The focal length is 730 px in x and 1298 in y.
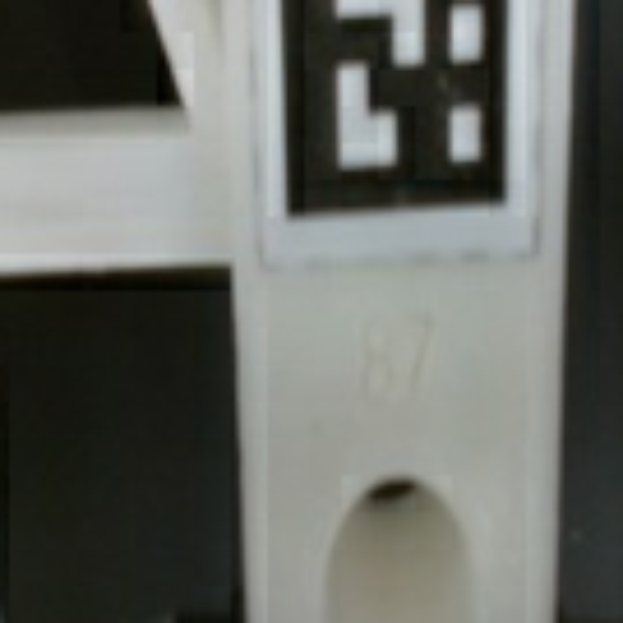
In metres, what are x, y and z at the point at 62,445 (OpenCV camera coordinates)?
(-0.035, 0.011, 0.105)

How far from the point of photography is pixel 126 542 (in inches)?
4.19

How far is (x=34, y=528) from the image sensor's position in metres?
0.107

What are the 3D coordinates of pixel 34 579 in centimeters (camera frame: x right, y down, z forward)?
(-4.0, 2.2, 10.8)

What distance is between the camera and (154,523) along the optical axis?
0.347 ft

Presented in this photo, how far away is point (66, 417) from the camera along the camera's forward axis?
10.4 cm

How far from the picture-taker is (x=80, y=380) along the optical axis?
10.4cm

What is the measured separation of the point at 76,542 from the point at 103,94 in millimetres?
37

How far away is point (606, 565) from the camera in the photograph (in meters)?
0.104

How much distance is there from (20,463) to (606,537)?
83 mm

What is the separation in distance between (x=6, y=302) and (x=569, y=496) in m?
0.080

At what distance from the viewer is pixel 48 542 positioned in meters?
0.107

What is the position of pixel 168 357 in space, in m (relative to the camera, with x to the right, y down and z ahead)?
(-0.020, 0.004, 0.102)

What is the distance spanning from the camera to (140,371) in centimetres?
10.3

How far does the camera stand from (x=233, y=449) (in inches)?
4.10

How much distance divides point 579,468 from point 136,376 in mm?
63
